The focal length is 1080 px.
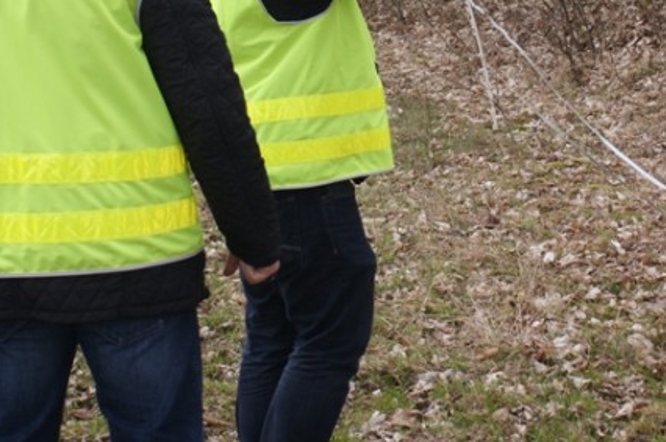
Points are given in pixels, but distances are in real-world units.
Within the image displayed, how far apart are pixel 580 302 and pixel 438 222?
200 centimetres

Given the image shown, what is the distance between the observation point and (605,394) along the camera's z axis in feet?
14.5

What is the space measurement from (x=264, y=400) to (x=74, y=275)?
1.27 m

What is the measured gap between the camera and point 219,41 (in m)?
2.25

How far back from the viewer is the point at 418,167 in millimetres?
9061

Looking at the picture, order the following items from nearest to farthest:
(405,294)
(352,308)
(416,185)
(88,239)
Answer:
(88,239)
(352,308)
(405,294)
(416,185)

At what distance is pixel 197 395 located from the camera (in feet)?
7.86

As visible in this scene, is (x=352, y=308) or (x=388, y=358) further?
(x=388, y=358)

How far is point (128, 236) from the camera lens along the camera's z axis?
7.34ft

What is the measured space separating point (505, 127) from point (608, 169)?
217 cm

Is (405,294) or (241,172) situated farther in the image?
(405,294)

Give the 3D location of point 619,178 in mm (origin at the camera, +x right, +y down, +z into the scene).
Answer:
(2008, -294, 7456)

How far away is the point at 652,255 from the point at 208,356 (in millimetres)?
2406

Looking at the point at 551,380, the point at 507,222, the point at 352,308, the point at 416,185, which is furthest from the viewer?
the point at 416,185

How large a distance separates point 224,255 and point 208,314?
133 centimetres

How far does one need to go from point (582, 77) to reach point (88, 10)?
9321 millimetres

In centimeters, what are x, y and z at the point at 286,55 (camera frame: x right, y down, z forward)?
(-13, -47, 303)

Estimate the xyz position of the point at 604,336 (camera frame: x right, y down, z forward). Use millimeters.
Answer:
(1241, 529, 4911)

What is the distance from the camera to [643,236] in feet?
19.9

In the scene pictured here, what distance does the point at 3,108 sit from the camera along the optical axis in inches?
86.5

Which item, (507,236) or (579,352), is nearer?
(579,352)

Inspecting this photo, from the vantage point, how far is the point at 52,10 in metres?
2.15

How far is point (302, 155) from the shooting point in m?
3.03
